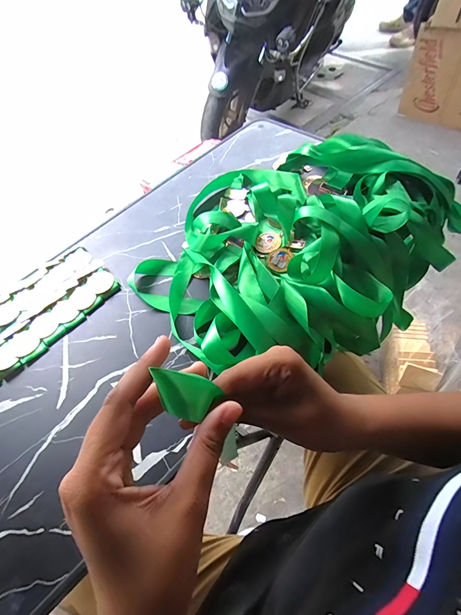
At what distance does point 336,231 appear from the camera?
1.302ft

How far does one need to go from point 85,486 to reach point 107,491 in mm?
10

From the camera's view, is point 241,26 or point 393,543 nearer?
point 393,543

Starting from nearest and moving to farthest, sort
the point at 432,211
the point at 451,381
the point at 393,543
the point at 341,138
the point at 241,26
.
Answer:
the point at 393,543, the point at 432,211, the point at 341,138, the point at 451,381, the point at 241,26

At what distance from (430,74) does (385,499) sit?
192.5 centimetres

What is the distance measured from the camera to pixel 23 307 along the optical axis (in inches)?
18.40

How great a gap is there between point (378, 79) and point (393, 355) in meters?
2.080

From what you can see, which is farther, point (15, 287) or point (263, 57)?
point (263, 57)

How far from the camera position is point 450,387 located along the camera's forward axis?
713 mm

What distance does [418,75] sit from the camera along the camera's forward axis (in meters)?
1.561

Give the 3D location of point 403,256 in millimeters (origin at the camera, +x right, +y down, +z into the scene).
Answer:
(224, -66, 422)

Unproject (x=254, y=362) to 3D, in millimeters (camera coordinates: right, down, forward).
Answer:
(17, 39, 230)

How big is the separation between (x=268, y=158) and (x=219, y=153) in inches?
3.94

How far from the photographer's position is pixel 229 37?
154.8cm

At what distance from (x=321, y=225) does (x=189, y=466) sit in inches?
12.81

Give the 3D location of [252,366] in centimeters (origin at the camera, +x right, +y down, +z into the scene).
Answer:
(1.6, 4.1, 22.7)

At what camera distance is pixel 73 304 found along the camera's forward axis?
0.460 meters

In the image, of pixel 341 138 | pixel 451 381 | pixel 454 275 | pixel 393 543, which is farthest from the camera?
pixel 454 275

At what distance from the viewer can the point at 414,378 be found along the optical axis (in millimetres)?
829

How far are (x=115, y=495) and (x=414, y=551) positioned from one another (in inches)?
7.49

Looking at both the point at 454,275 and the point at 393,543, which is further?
the point at 454,275

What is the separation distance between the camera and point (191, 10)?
1.453 metres

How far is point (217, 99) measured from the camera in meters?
1.604
